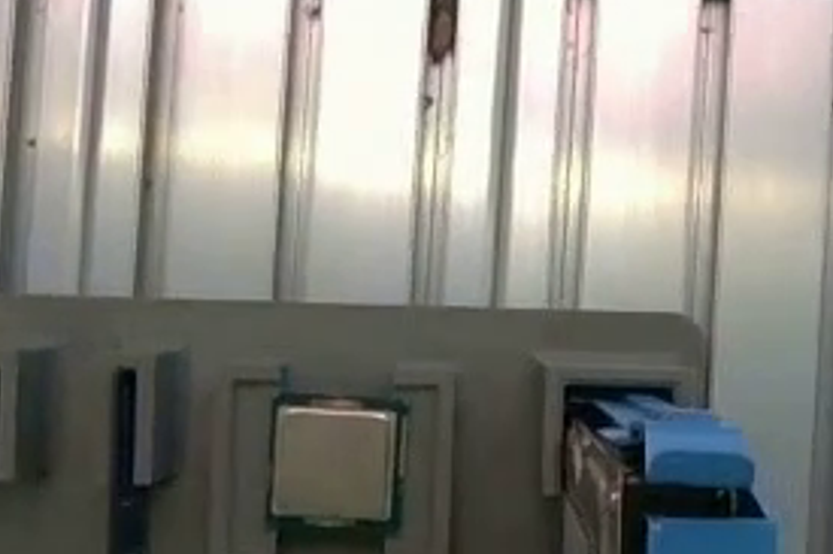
Along the viewing direction, how far away is the small square processor chip at column 331, row 464?
A: 21 centimetres
B: 33 centimetres
B
Tell me how wide the small square processor chip at column 331, row 464 is.
A: 3 centimetres
B: 6 centimetres
C: 12 centimetres
D: 22 centimetres
A
The small square processor chip at column 331, row 464 to the disk at column 640, row 549, how far?
A: 22 centimetres
B: 15 centimetres
B
How much distance separates the camera from the disk at column 640, row 549?
A: 19 centimetres
B: 13 centimetres
A
